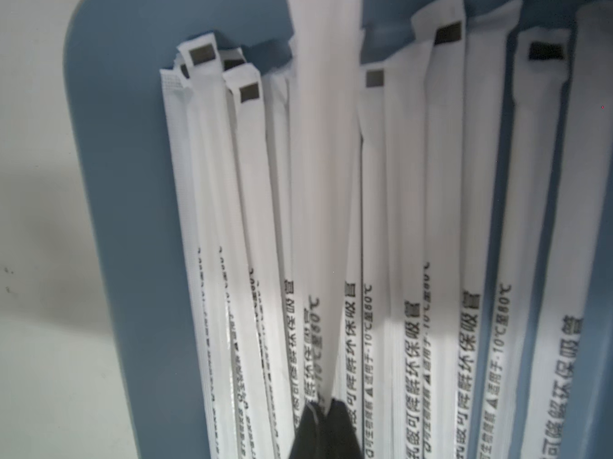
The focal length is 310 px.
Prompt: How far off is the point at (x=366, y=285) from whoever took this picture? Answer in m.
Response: 0.116 m

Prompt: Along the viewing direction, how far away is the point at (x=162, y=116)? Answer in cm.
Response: 13.1 cm

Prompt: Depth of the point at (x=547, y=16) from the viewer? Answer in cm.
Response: 8.6 cm

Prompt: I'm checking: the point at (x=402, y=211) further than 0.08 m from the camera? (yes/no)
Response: yes

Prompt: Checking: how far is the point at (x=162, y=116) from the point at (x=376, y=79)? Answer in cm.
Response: 8.8 cm

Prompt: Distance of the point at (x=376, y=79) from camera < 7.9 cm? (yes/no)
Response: no

